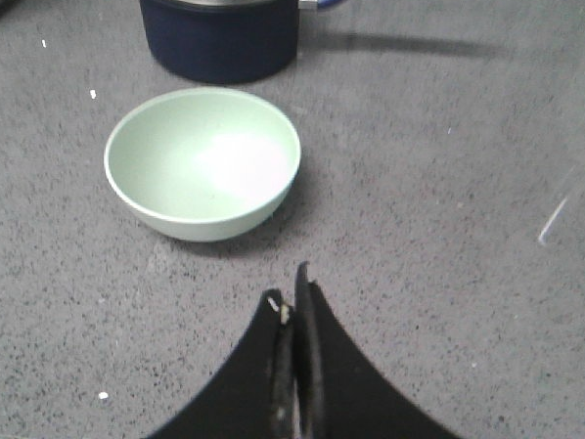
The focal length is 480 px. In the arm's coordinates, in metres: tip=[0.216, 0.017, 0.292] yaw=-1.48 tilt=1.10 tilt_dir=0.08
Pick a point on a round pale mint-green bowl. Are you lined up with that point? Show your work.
Round pale mint-green bowl: pixel (203, 161)
Where the gripper would land if it went straight down: below the image
Offset right in the image ≈ -0.069 m
Offset up in the image ≈ 0.233 m
Image right, in the arm's axes = (cos(yaw), sin(yaw)) = (cos(-1.48), sin(-1.48)) = (0.091, -0.996)
Image up, in the arm's axes = (-sin(yaw), cos(yaw)) = (0.996, 0.091)
Move = offset right * image right + offset up * image up = -0.069 * (0.091, -0.996) + 0.233 * (0.996, 0.091) = (0.226, 0.090) m
Target = tip + move = (0.216, 0.017) + (0.226, 0.090) = (0.442, 0.107) m
Distance to move = sqrt(0.226^2 + 0.090^2) = 0.243 m
Lined up (within 0.02 m)? 0.243 >= 0.02, so no
